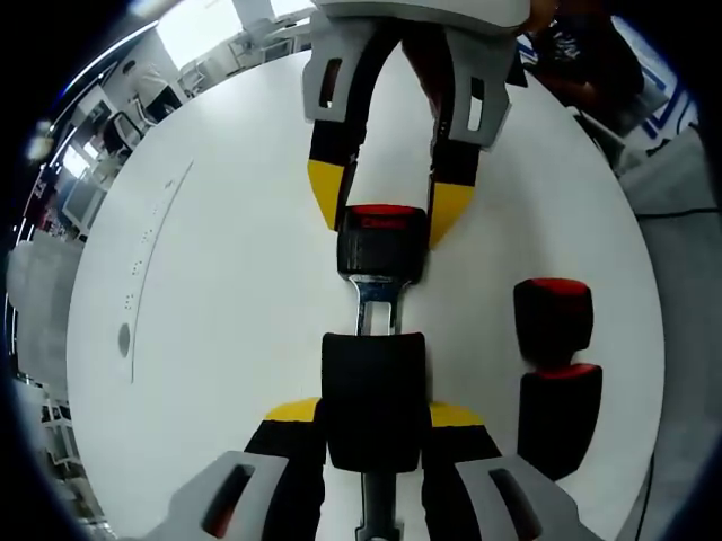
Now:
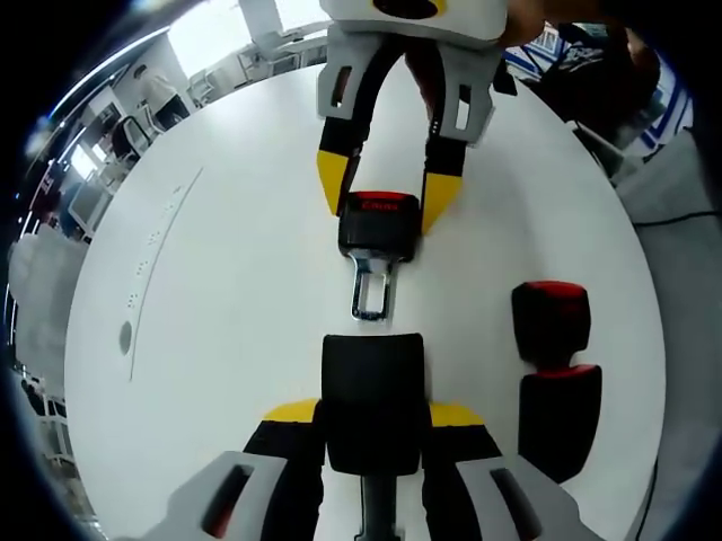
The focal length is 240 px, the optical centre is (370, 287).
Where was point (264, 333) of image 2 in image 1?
[261, 333]
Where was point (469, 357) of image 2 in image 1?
[470, 356]
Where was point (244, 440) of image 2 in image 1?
[245, 439]
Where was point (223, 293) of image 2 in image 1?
[219, 293]
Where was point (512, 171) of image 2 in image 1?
[514, 162]
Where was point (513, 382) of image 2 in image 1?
[514, 381]
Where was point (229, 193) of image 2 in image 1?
[221, 187]
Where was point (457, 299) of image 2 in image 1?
[458, 296]
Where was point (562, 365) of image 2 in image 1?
[563, 364]
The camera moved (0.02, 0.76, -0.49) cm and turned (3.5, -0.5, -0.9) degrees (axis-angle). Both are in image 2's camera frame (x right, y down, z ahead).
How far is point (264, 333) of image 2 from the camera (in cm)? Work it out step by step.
Same point in image 1: (261, 333)
Lens distortion: too large to triangulate
Depth by eye: about 15.0 cm
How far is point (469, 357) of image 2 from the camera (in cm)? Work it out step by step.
Same point in image 1: (470, 356)
Lens distortion: too large to triangulate
Depth by eye: about 13.0 cm
